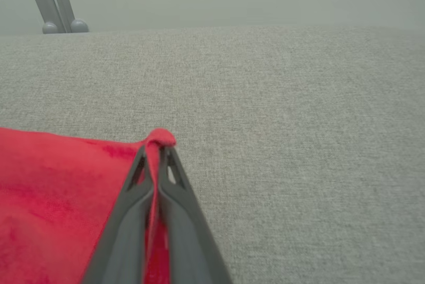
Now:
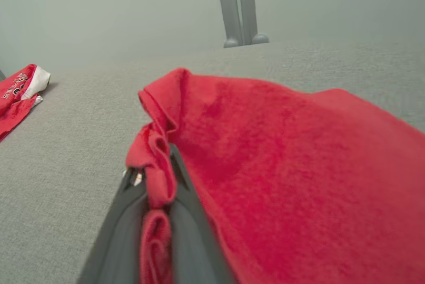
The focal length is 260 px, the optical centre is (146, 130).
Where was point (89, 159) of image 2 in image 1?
out of view
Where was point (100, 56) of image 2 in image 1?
out of view
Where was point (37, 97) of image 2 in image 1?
out of view
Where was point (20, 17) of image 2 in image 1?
out of view
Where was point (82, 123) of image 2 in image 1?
out of view
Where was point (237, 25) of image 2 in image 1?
[51, 7]
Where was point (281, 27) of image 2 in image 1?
[95, 14]
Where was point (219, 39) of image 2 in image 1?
[34, 20]
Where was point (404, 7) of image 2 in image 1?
[195, 5]
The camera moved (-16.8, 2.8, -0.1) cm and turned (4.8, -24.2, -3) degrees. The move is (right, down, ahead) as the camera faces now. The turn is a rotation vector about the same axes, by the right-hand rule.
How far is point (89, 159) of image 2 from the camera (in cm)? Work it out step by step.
Match in image 1: out of view, so can't triangulate
Depth ~ 28.4 cm
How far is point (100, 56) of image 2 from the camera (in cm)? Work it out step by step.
Match in image 1: out of view, so can't triangulate
Depth ~ 87.5 cm
